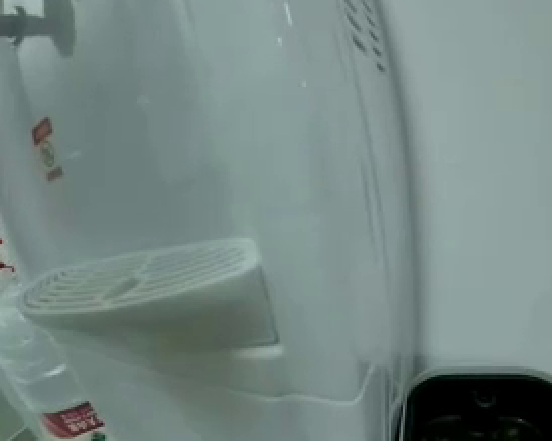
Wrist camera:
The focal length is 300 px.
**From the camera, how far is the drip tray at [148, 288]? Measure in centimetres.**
11.3

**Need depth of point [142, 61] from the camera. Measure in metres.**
0.139

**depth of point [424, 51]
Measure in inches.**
11.4

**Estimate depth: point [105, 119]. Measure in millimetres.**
161

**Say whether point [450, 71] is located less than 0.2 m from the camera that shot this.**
No

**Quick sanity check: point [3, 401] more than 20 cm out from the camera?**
Yes

